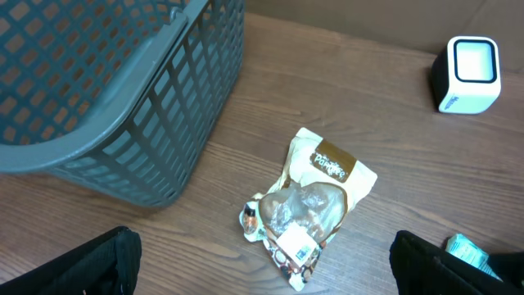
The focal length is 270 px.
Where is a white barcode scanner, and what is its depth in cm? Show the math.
Position in the image: (467, 66)
Opposite edges: (466, 36), (466, 113)
Size in pixels = 113 - 36 = 77 px
True size: about 14.0 cm
Distance from the camera = focal length * true size / size in pixels = 270 * 14.0 / 77 = 49.1 cm
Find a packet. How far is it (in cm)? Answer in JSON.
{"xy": [291, 217], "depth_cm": 38.6}
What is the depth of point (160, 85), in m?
0.258
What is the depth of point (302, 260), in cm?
37.2
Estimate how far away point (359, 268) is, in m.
0.389
